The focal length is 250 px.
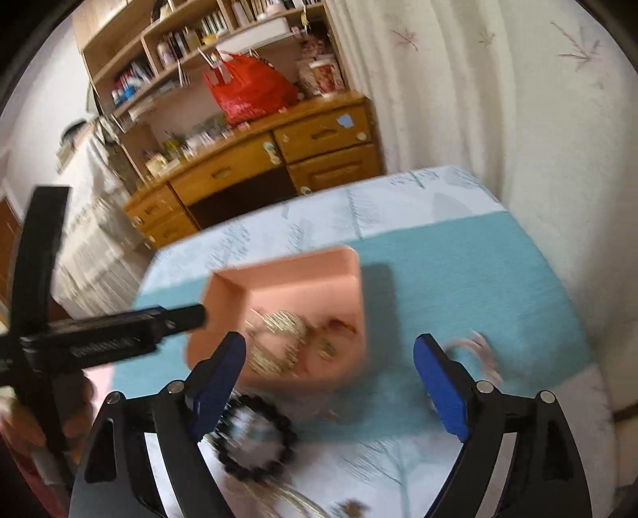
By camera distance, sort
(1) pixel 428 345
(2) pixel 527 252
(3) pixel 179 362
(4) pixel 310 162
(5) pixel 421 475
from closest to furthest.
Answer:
(1) pixel 428 345
(5) pixel 421 475
(2) pixel 527 252
(3) pixel 179 362
(4) pixel 310 162

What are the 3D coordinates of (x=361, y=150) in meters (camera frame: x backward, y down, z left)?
(-0.868, -0.475, -0.133)

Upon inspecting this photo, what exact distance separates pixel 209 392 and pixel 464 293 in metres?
0.239

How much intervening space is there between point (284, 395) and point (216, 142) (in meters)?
1.065

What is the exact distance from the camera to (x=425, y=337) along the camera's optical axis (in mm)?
103

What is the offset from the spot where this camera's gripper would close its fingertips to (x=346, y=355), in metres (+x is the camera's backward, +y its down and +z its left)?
(-0.088, 0.038, -0.017)

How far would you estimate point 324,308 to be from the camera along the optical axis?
26.2 centimetres

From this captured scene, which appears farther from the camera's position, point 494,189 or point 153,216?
point 153,216

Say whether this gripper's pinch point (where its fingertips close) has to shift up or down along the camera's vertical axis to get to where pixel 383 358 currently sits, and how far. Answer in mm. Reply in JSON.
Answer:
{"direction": "down", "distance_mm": 40}

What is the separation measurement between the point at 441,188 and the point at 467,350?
26.3 centimetres

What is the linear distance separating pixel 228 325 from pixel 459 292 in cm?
26.4

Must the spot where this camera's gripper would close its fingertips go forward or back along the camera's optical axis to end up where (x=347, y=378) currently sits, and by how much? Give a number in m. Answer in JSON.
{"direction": "forward", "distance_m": 0.065}

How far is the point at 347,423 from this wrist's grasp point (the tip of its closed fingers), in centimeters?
10.3

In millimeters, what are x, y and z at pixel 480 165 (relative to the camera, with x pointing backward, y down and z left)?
(-352, -195, -276)

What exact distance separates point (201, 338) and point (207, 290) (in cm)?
6.0

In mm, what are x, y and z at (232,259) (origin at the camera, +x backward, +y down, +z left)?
(-376, -23, 150)

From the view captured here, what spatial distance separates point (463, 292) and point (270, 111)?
106.2 cm

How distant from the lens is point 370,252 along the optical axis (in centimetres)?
30.1

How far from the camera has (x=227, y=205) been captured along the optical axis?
118.0cm

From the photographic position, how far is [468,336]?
19.5 cm

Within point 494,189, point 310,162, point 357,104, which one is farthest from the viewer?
point 310,162

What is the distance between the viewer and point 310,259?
0.904 feet

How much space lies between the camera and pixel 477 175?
0.369 m

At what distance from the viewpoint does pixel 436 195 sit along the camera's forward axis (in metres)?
0.337

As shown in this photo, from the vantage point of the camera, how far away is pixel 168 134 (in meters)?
1.163

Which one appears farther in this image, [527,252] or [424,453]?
[527,252]

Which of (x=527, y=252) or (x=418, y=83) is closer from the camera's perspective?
(x=527, y=252)
